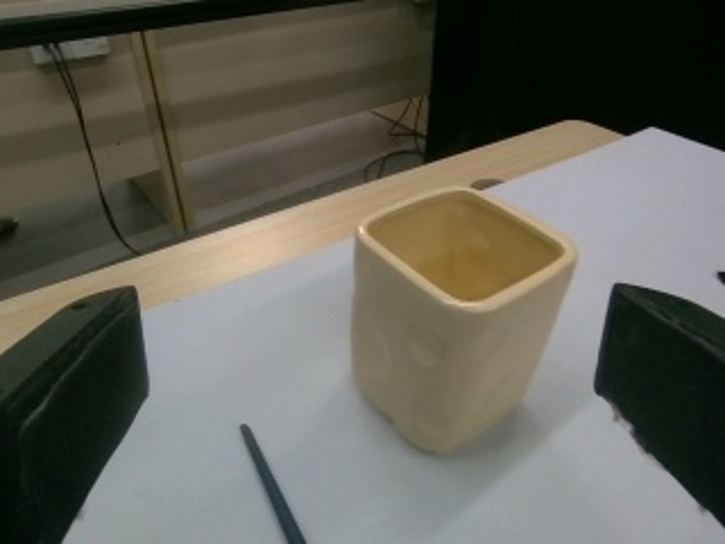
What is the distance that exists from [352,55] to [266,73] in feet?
1.058

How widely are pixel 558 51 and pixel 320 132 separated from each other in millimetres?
956

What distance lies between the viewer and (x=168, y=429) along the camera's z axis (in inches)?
10.64

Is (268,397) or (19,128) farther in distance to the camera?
(19,128)

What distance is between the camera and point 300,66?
1.507 meters

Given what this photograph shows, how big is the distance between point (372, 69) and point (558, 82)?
63.4 centimetres

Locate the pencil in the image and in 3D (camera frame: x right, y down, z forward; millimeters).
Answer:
(279, 508), at (-41, 116, 237)

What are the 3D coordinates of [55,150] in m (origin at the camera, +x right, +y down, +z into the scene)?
(-0.771, -0.305, 1.168)

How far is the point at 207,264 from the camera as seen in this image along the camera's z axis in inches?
16.56

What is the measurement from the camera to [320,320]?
343mm

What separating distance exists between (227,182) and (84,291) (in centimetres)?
137.6

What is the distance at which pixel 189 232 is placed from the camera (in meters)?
1.563

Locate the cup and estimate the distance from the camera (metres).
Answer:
(458, 311), 0.198 metres

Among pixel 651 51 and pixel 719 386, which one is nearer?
pixel 719 386

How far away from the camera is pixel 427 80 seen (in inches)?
73.78

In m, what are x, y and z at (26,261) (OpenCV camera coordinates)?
(-1.017, -0.031, 1.400)

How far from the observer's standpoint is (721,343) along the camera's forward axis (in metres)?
0.074

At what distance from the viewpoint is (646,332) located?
8.5 cm

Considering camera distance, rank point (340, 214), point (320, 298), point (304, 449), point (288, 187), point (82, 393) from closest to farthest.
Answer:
point (82, 393)
point (304, 449)
point (320, 298)
point (340, 214)
point (288, 187)
